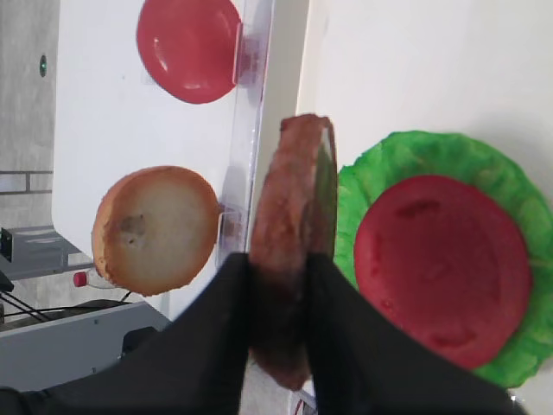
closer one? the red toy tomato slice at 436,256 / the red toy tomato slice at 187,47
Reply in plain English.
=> The red toy tomato slice at 436,256 is closer.
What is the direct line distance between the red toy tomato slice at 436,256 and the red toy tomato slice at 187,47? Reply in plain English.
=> 193 mm or so.
